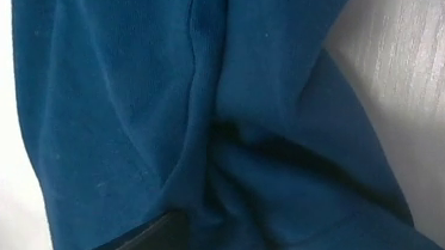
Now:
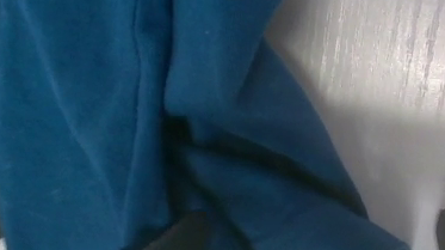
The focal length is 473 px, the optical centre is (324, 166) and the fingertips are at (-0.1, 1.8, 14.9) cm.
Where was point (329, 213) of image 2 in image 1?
[375, 221]
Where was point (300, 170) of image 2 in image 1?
[348, 176]
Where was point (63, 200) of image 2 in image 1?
[109, 193]
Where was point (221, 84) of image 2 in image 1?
[280, 89]
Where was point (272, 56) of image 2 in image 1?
[329, 62]
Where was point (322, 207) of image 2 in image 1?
[367, 214]
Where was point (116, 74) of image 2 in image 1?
[169, 72]
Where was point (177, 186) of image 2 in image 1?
[214, 184]
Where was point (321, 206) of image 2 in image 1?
[366, 213]
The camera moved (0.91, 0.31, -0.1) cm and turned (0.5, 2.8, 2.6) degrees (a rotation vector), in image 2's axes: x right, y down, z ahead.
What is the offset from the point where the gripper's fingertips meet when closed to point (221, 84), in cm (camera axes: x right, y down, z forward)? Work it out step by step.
Same point in image 1: (280, 89)
Lens distortion: small
Without the rotation = (280, 89) rotated by (-0.5, -2.8, -2.6) degrees = (253, 95)
Parallax in x = 253 - 221 = 32 px
Pixels from centre = 253 - 324 = -71 px
Depth = (focal length · move right - pixels from centre · move ahead) / parallax = (473 · 0.91 - (-71) · (-0.1)) / 32 = (430.43 - 7.1) / 32 = 423.33 / 32 = 13.2 cm
Right of the camera = (x - centre x) · depth / focal length = (221 - 324) · 13.2 / 473 = -2.9 cm
Down from the camera = (y - centre y) · depth / focal length = (84 - 166) · 13.2 / 473 = -2.3 cm
From the fingertips = (right, down, depth) - fingertips = (-2.9, -2.3, 13.2) - (-0.1, 1.8, 14.9) = (-2.8, -4.1, -1.7) cm
Between the fingers? no
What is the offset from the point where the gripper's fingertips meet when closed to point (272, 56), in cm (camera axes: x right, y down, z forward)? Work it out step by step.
Same point in image 1: (329, 62)
Lens distortion: small
Without the rotation = (329, 62) rotated by (-0.5, -2.8, -2.6) degrees = (301, 67)
Parallax in x = 301 - 272 = 29 px
Pixels from centre = 301 - 324 = -23 px
Depth = (focal length · move right - pixels from centre · move ahead) / parallax = (473 · 0.91 - (-23) · (-0.1)) / 29 = (430.43 - 2.3) / 29 = 428.13 / 29 = 14.8 cm
Right of the camera = (x - centre x) · depth / focal length = (272 - 324) · 14.8 / 473 = -1.6 cm
Down from the camera = (y - centre y) · depth / focal length = (56 - 166) · 14.8 / 473 = -3.4 cm
From the fingertips = (right, down, depth) - fingertips = (-1.6, -3.4, 14.8) - (-0.1, 1.8, 14.9) = (-1.5, -5.2, -0.1) cm
Between the fingers? no
